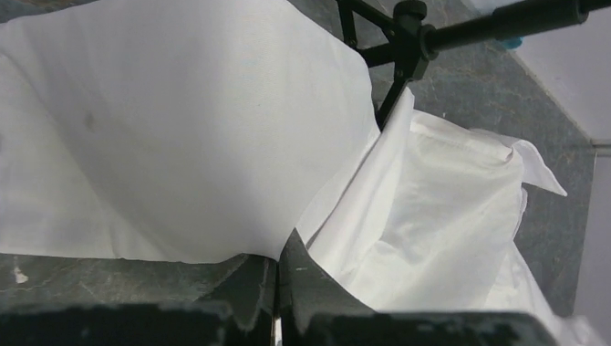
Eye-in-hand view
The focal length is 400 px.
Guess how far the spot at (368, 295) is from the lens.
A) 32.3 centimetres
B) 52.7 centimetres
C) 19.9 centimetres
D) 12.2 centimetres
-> A
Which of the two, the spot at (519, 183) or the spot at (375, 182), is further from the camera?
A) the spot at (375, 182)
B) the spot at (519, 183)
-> B
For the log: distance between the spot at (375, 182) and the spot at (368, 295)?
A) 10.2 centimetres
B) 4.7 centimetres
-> A
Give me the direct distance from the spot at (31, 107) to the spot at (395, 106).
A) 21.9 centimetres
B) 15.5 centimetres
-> A
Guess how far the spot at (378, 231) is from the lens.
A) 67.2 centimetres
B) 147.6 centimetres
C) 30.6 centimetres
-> C
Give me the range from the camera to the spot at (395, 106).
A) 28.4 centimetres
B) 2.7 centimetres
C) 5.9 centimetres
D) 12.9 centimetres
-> A
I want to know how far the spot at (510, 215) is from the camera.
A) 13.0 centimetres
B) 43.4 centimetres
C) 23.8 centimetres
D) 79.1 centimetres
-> B
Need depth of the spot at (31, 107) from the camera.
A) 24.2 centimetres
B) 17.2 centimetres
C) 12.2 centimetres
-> B
